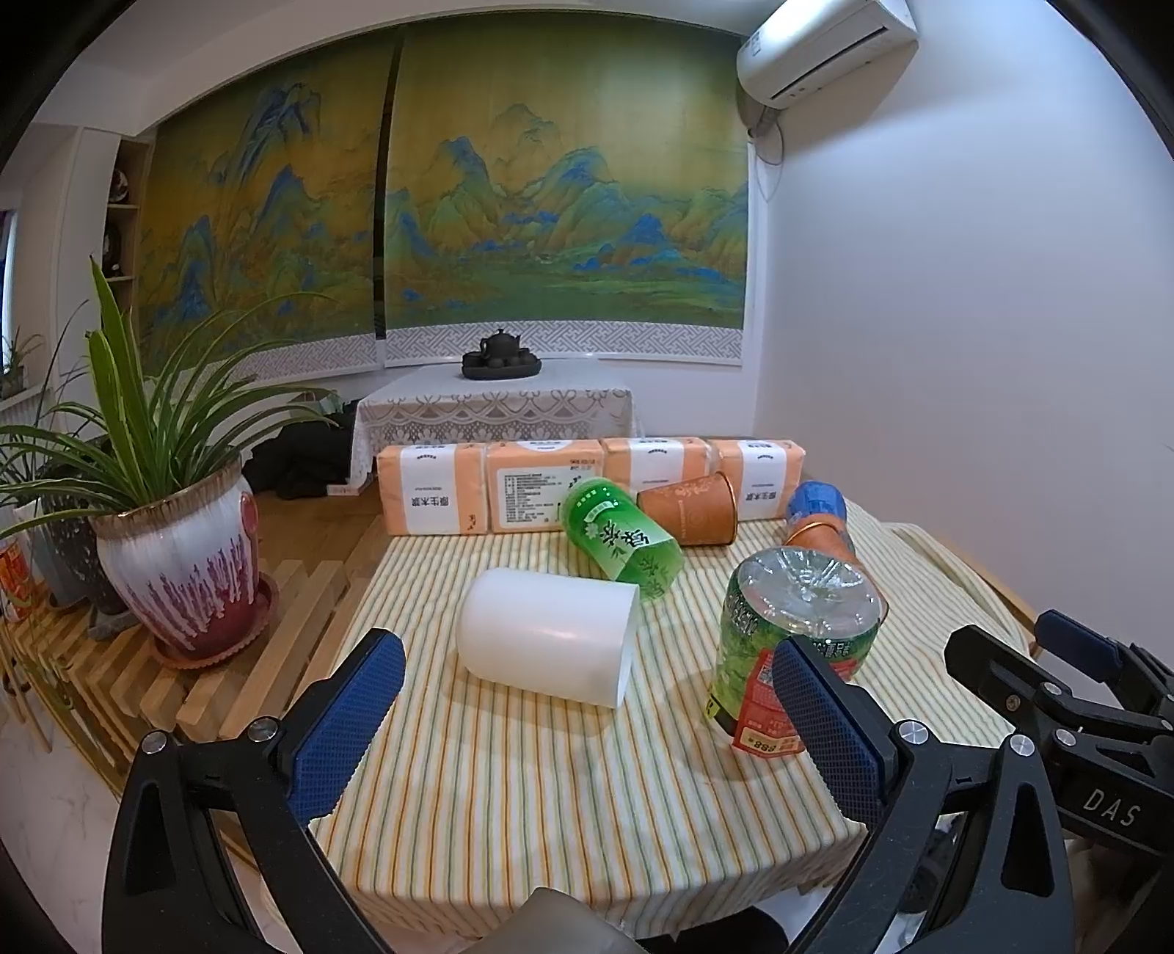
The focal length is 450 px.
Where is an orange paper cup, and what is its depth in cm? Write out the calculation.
Position in the image: (698, 511)
Endpoints: (682, 482), (697, 545)
Size in the image = √((697 - 682)² + (545 - 482)²) = 65 px
Real size ≈ 6.0 cm
Distance = focal length · real size / size in the image = 450 · 6.0 / 65 = 41.5 cm
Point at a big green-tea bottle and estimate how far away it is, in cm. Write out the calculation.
Position in the image: (605, 521)
Endpoints: (571, 491), (670, 585)
Size in the image = √((670 - 571)² + (585 - 491)²) = 137 px
Real size ≈ 12.0 cm
Distance = focal length · real size / size in the image = 450 · 12.0 / 137 = 39.4 cm
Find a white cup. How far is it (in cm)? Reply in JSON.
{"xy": [532, 630], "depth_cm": 23.0}
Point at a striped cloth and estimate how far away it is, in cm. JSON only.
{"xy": [486, 793], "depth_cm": 19.4}
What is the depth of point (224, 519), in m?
0.250
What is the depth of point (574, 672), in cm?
22.5
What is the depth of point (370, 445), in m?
1.082
